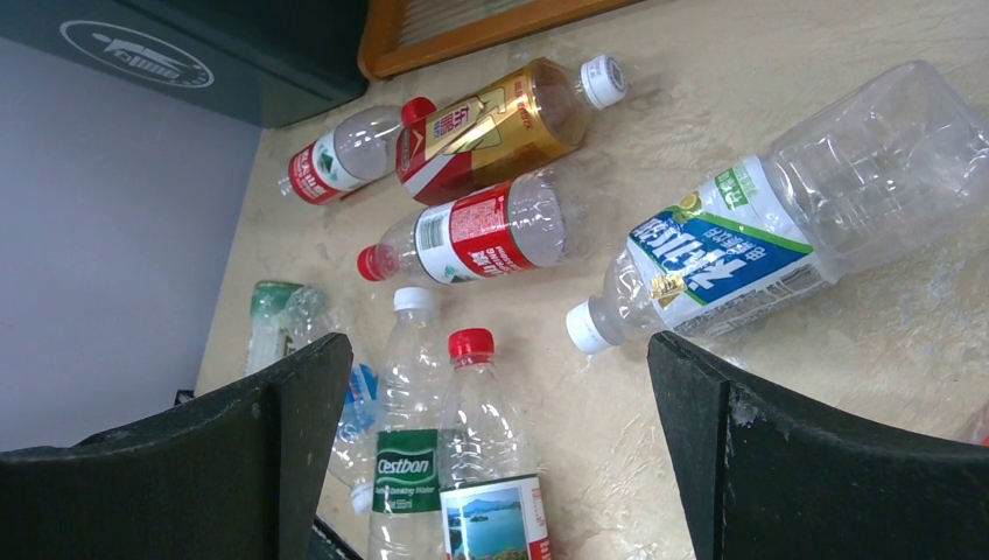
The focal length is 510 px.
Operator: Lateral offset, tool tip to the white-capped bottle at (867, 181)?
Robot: 14.2 cm to the right.
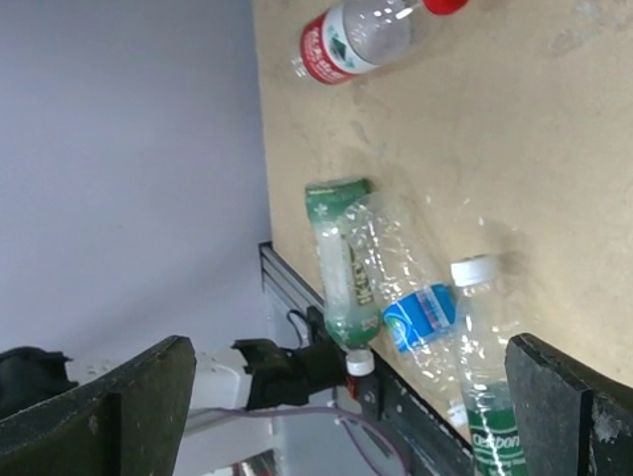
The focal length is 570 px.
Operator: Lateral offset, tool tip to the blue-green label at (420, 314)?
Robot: 5.8 cm to the right.
